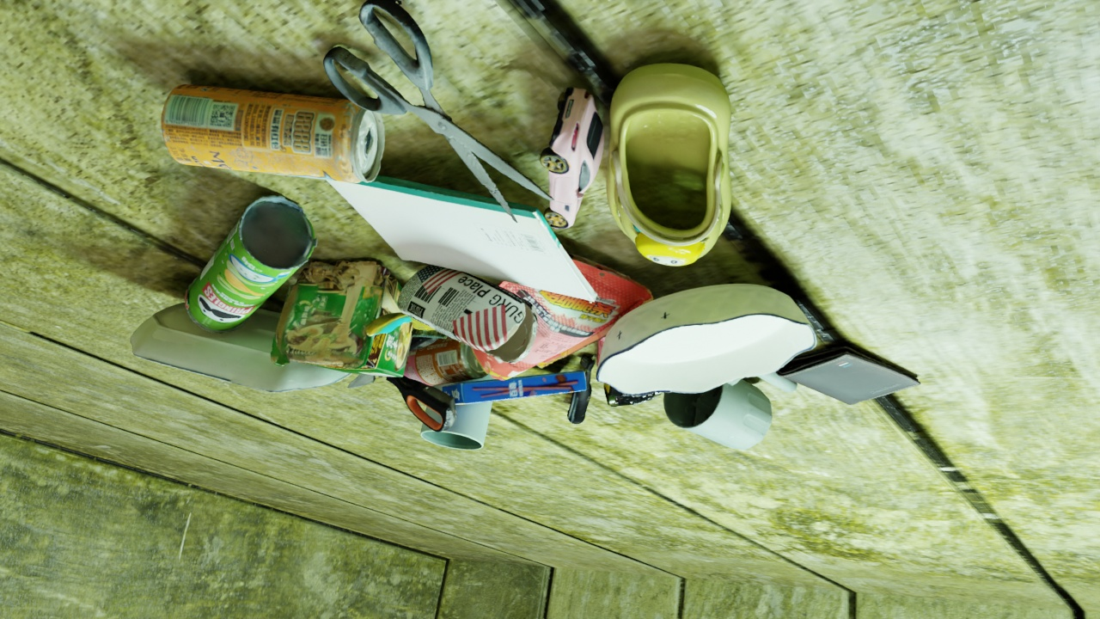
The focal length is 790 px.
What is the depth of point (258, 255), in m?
0.754
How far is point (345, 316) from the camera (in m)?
0.781
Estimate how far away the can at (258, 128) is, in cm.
56.7
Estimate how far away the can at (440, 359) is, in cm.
96.3
